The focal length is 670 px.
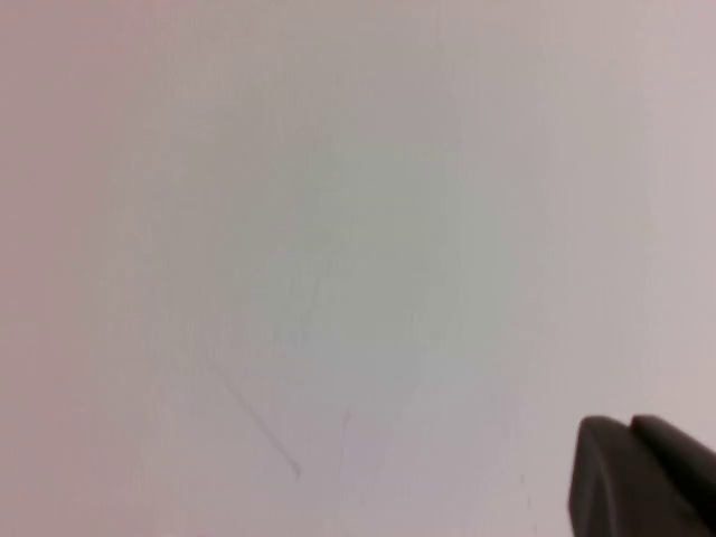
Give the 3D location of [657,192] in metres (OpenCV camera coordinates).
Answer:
(0.168, -0.046, 0.374)

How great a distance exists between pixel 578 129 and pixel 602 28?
0.182 feet

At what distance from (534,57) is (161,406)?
0.278 metres

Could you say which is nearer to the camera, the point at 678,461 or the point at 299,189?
the point at 678,461

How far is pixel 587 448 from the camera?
107mm

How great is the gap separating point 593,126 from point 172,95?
22.9 cm

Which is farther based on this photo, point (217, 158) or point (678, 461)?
point (217, 158)

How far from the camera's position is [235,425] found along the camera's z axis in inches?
14.65

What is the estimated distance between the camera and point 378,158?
1.208 feet

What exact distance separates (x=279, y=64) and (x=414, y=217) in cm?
11.0

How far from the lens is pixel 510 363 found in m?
0.374

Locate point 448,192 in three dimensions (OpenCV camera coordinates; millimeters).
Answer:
(54, -46, 370)

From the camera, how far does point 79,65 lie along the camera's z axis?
1.199 ft

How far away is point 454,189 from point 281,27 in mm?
128

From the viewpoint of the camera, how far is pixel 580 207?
1.223 feet

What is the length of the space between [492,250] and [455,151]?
0.058m

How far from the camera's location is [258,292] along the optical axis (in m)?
0.370

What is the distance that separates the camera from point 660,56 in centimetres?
37.1

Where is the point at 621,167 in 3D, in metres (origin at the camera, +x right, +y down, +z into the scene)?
(0.149, -0.060, 0.373)

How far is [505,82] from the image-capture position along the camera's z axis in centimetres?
36.9
